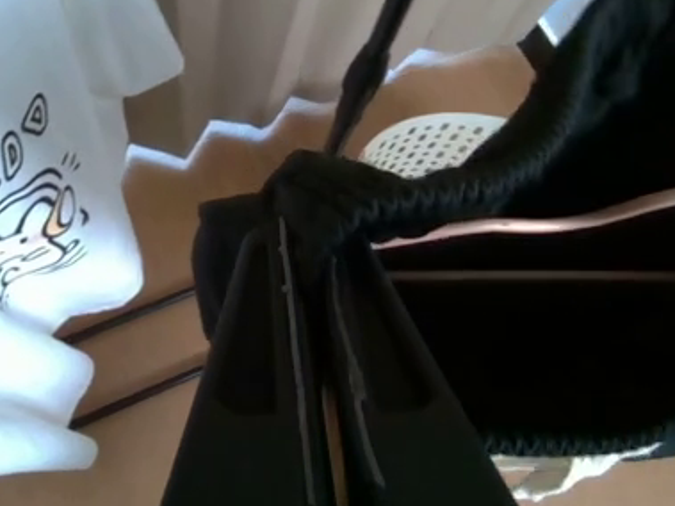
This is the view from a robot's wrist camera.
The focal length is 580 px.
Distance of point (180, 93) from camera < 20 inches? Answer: No
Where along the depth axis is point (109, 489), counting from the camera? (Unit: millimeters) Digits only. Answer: 1065
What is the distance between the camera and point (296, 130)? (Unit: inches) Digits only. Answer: 56.2
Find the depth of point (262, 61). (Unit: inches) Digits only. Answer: 44.1
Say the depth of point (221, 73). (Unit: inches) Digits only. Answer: 43.7
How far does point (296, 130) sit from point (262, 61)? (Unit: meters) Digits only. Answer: 0.319
